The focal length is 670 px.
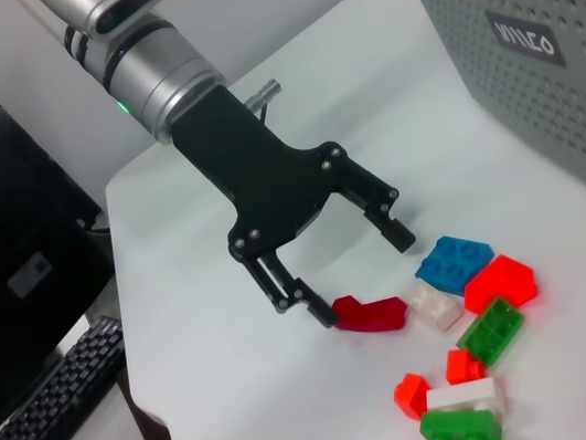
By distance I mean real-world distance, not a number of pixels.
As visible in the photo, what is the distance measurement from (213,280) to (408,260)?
0.170m

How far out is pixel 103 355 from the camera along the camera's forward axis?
850mm

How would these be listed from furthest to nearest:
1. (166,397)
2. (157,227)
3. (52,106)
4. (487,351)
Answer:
(52,106) > (157,227) > (166,397) > (487,351)

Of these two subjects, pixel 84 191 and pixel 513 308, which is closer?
pixel 513 308

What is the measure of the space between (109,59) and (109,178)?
0.448 metres

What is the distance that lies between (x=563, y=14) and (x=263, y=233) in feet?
0.615

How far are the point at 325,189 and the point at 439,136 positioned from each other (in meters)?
0.139

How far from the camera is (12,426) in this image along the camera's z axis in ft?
2.798

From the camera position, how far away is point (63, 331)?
81.5cm

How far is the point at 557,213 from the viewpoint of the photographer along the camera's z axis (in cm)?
37.1

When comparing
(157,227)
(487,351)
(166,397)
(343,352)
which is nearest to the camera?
(487,351)

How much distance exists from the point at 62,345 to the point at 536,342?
78.0 cm

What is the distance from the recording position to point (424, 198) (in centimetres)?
44.4

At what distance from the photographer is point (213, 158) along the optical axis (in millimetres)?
385

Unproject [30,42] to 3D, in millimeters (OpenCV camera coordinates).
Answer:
(-286, -193, 726)

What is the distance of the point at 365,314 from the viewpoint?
390 mm

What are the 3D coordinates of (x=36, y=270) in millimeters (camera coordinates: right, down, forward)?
(-291, 57, 763)

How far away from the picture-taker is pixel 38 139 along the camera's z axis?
77.0 centimetres

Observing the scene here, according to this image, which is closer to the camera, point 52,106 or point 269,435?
point 269,435

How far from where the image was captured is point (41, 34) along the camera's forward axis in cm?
72.3

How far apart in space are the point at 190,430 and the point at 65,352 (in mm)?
579

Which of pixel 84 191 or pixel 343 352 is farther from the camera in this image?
pixel 84 191

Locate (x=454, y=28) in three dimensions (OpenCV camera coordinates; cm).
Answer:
(9.5, -11.3, 39.6)
